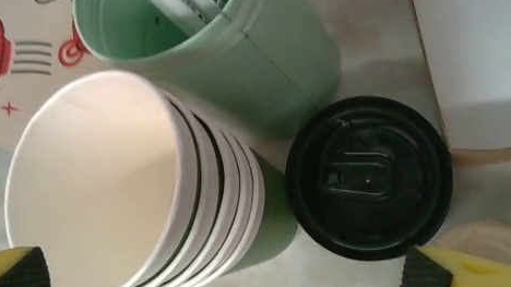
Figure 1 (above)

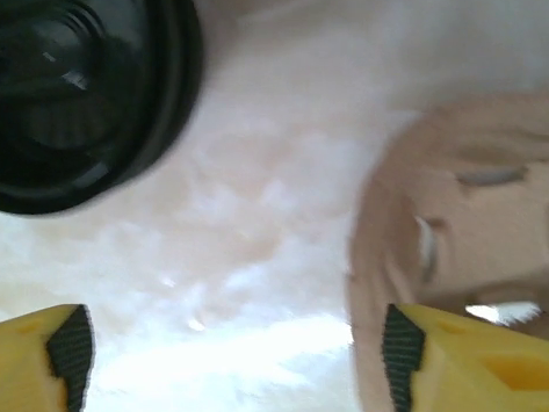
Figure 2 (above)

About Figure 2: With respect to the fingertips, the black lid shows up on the left side of the frame.
